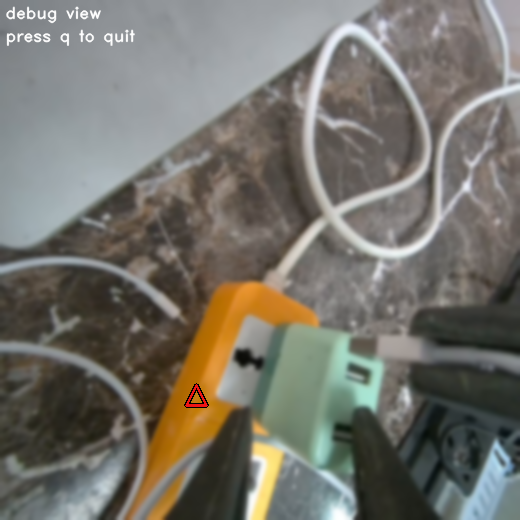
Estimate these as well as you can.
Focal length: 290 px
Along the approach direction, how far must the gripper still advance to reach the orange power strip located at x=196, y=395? 0.016 metres
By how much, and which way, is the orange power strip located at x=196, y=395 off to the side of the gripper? 0.039 metres to the left
